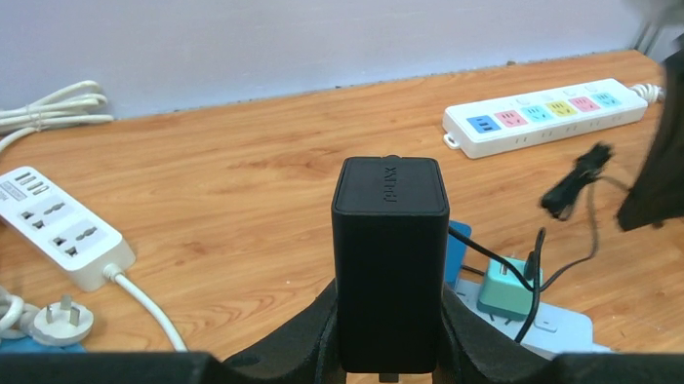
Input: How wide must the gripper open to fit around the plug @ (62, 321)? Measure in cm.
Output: approx. 4.1 cm
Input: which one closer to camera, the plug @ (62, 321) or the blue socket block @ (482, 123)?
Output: the plug
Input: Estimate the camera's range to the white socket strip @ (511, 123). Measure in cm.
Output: approx. 53.5 cm
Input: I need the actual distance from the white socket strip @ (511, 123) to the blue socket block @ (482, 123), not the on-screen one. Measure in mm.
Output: approx. 39 mm
